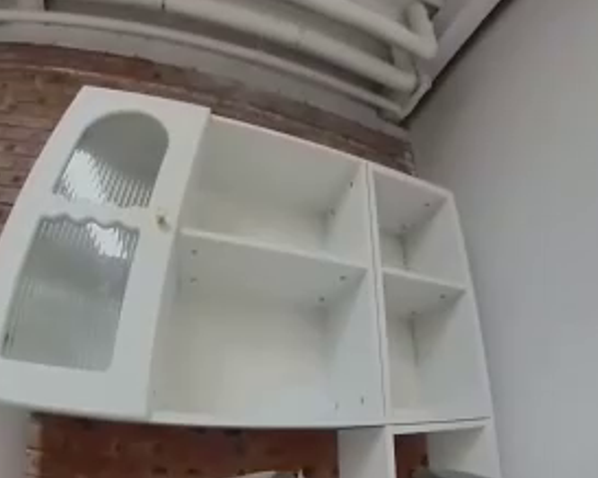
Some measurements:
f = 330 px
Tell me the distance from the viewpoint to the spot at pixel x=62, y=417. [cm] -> About 62.0 centimeters
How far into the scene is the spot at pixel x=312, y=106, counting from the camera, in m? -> About 1.506 meters
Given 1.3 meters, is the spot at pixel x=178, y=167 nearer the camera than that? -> Yes
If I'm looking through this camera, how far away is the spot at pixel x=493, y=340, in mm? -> About 854 millimeters
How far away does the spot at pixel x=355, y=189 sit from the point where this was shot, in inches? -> About 34.7 inches
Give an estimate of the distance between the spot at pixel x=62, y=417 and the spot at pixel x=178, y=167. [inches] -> About 24.1 inches
